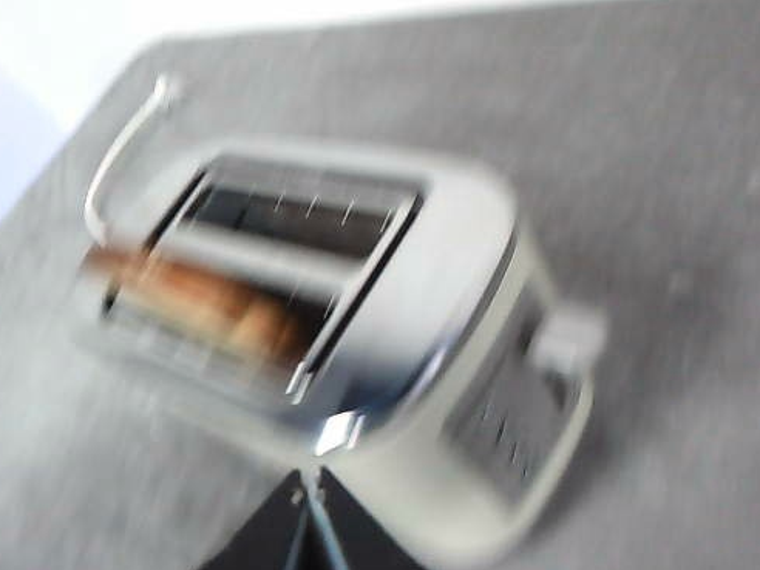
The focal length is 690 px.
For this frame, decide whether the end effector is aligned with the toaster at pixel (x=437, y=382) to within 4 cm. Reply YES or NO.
NO

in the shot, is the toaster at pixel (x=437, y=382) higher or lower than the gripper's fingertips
higher

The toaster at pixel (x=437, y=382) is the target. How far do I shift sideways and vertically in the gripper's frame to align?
4.7 cm right / 3.2 cm down

